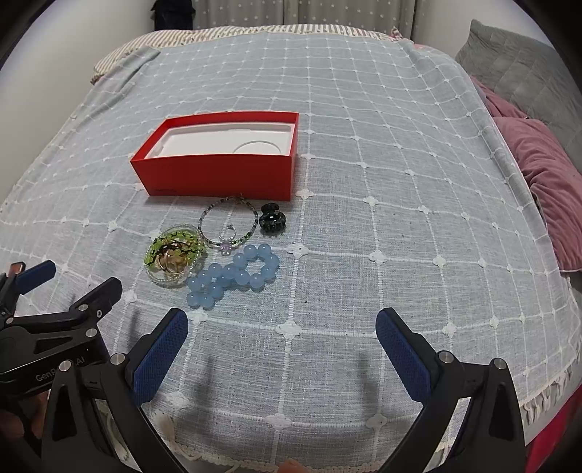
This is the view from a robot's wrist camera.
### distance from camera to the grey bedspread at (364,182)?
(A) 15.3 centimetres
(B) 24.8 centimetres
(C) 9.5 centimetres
B

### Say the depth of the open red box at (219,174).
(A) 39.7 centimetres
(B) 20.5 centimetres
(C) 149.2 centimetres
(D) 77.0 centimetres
B

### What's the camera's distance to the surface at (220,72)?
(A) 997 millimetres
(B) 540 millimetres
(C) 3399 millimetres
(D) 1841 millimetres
B

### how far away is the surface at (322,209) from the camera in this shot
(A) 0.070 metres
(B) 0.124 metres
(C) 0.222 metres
C

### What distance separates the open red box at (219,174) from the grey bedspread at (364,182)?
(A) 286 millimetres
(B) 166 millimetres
B

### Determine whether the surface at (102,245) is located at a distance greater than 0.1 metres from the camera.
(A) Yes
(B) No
A

